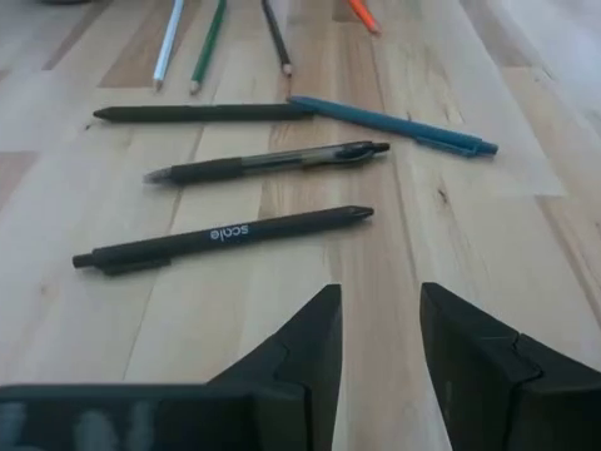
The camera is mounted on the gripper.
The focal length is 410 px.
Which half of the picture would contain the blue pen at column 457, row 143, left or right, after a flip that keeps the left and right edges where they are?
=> Right
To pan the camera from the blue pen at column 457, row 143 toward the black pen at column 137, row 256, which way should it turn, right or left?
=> Left
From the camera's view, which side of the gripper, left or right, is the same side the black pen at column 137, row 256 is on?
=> Left
